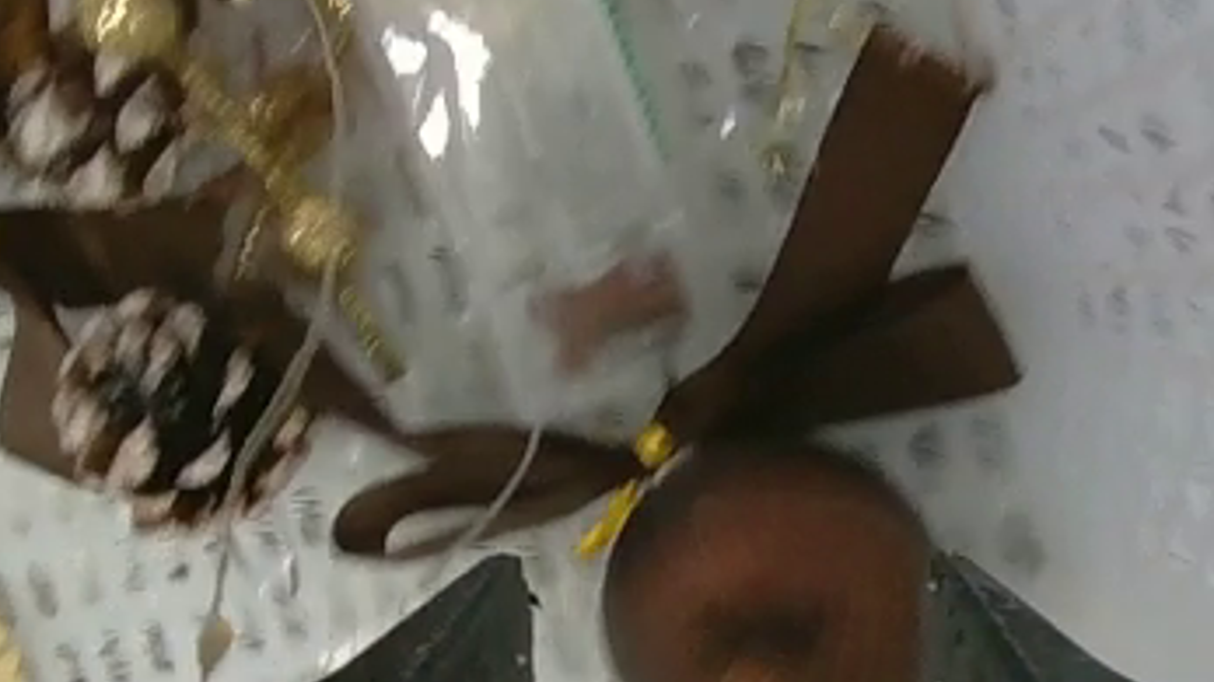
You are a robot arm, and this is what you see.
After rotating the image a quarter turn to the left, would the frosted pinecone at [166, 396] sit below or above the matte brown bauble?
Below.
Which side of the frosted pinecone, right or left, should a spoon go if it must sit between the frosted pinecone and the matte brown bauble in the picture?
Right.
If the photo were a map with north at the top, would the matte brown bauble be north of the frosted pinecone?
No.
